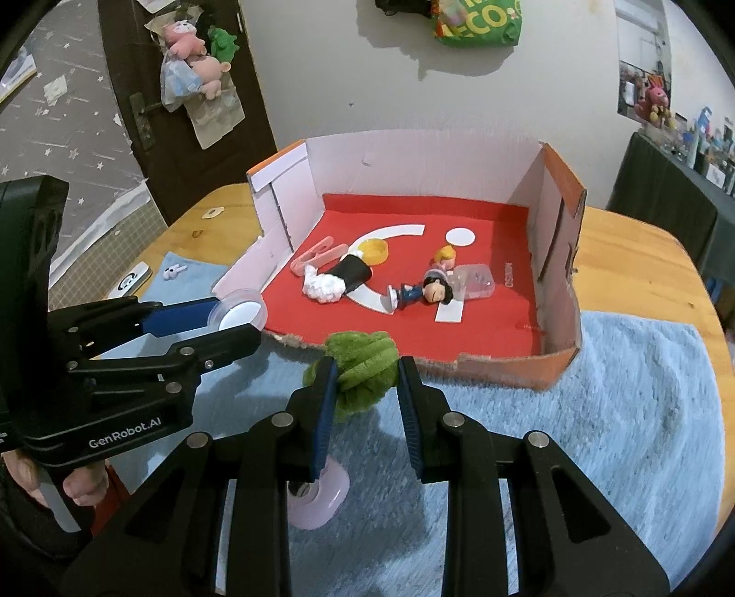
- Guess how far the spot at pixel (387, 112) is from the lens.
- From the lens, the spot at pixel (387, 112) is about 110.6 cm away.
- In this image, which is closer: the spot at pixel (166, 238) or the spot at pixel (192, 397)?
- Between the spot at pixel (166, 238) and the spot at pixel (192, 397), the one that comes first in depth is the spot at pixel (192, 397).
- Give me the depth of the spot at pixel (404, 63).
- Relative to the camera, the spot at pixel (404, 63) sits at a depth of 89.9 cm.
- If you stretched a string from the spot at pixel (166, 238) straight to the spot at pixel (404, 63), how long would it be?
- The estimated distance from the spot at pixel (404, 63) to the spot at pixel (166, 238) is 111.9 cm.
